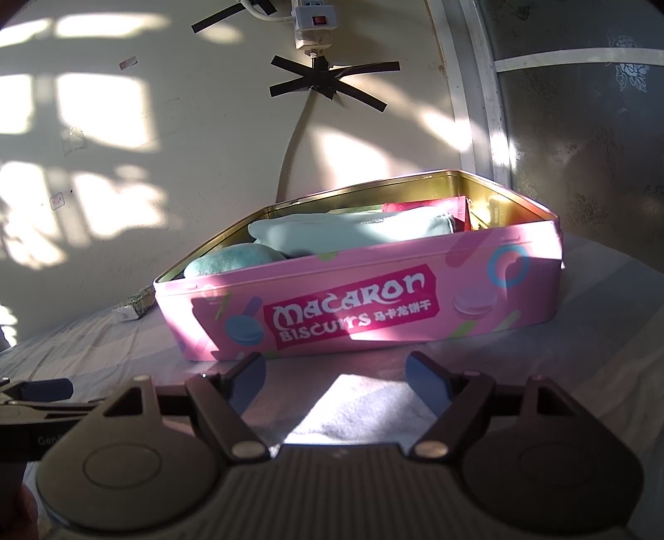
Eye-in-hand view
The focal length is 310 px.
From where the camera stands, is the surface at (x=573, y=201) or the surface at (x=363, y=262) closer?
the surface at (x=363, y=262)
Compute the depth of the surface at (x=327, y=178) in camera coordinates.
48.9 cm or so.
hey which is further back, the surface at (x=175, y=206) or the surface at (x=319, y=441)
The surface at (x=175, y=206) is deeper.
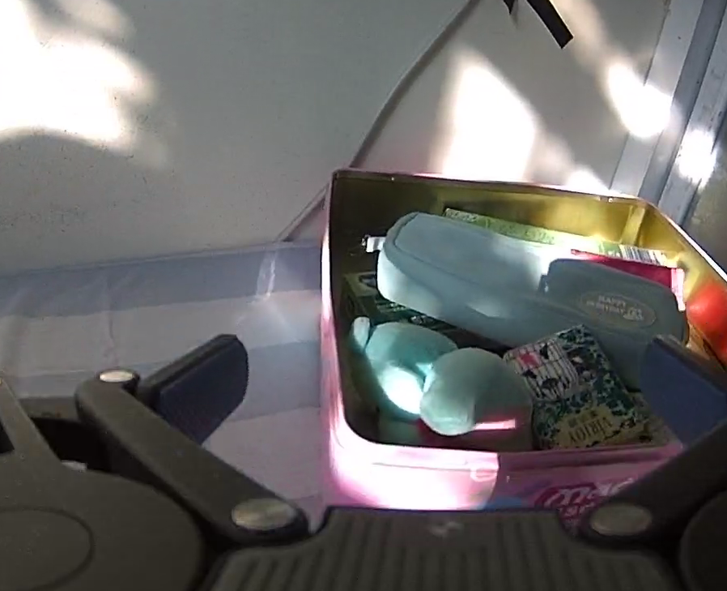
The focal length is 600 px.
From where the camera stands, is the surface at (x=657, y=38) or the surface at (x=659, y=497) closer?
the surface at (x=659, y=497)
Compute the depth of the surface at (x=469, y=248) in camera coordinates.
41.1 cm or so.
hey which is further back, the surface at (x=610, y=152) or the surface at (x=472, y=58)
The surface at (x=610, y=152) is deeper.
